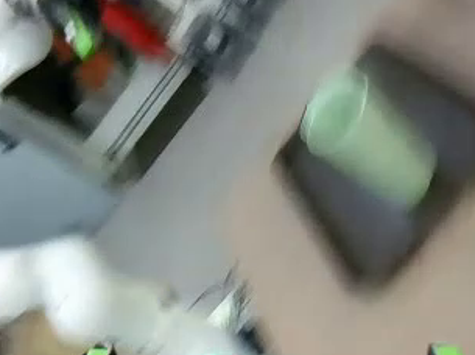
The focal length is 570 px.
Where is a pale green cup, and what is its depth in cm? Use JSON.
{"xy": [372, 156], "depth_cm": 64.9}
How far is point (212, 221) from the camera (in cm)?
295.9
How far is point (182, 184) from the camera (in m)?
3.477
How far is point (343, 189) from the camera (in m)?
0.819
